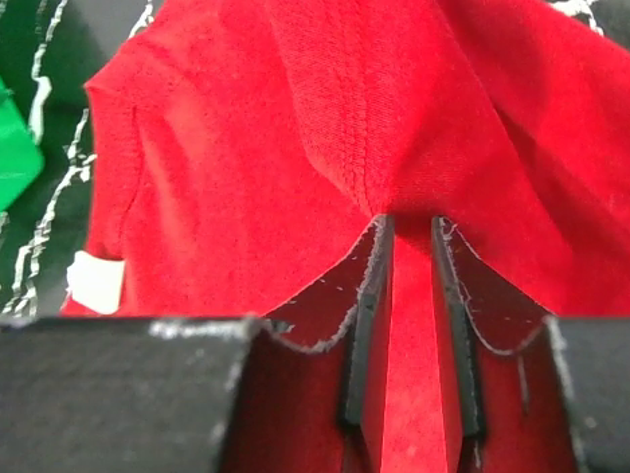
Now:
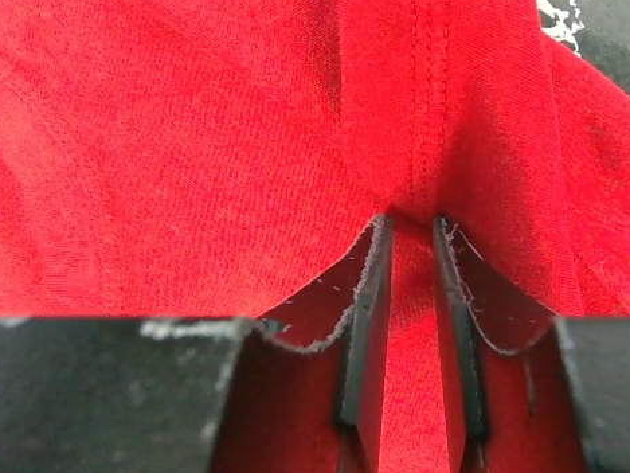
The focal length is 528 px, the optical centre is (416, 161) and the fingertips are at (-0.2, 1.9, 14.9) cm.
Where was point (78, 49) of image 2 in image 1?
[222, 58]
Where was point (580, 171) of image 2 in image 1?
[594, 131]
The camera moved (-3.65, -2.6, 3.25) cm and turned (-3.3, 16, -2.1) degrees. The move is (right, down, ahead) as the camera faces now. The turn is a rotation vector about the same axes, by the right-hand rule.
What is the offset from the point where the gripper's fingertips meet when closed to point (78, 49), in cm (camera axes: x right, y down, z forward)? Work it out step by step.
In image 1: (222, 58)
Lens distortion: small
Corrected for the turn = (222, 58) rotated by (3.3, -16, 2.1) degrees = (31, -5)
Parallax in y = -5 − 49 = -54 px
Pixels from centre = -5 − 161 = -166 px
Depth = (focal length × move down − pixels from centre × move ahead) ÷ parallax = (528 × (-2.6) − (-166) × 3.25) ÷ (-54) = (-1372.8 − (-539.5)) ÷ (-54) = -833.3 ÷ (-54) = 15.4 cm
Right of the camera = (x − centre x) × depth ÷ focal length = (78 − 416) × 15.4 ÷ 528 = -9.9 cm
Down from the camera = (y − centre y) × depth ÷ focal length = (49 − 161) × 15.4 ÷ 528 = -3.3 cm
Offset = (right, down, depth) − fingertips = (-9.9, -3.3, 15.4) − (-0.2, 1.9, 14.9) = (-9.7, -5.2, 0.5) cm
Between the fingers? no
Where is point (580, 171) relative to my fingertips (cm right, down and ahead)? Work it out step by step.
In image 1: (594, 131)
Lens distortion: small
Corrected for the turn = (594, 131) rotated by (3.3, -16, 2.1) degrees = (442, 106)
Parallax in x = 442 − 580 = -138 px
Pixels from centre = 442 − 416 = 26 px
Depth = (focal length × move right − pixels from centre × move ahead) ÷ parallax = (528 × (-3.65) − 26 × 3.25) ÷ (-138) = (-1927.2 − 84.5) ÷ (-138) = -2011.7 ÷ (-138) = 14.6 cm
Right of the camera = (x − centre x) × depth ÷ focal length = (580 − 416) × 14.6 ÷ 528 = 4.5 cm
Down from the camera = (y − centre y) × depth ÷ focal length = (171 − 161) × 14.6 ÷ 528 = 0.3 cm
Offset = (right, down, depth) − fingertips = (4.5, 0.3, 14.6) − (-0.2, 1.9, 14.9) = (4.7, -1.6, -0.3) cm
Between the fingers? maybe
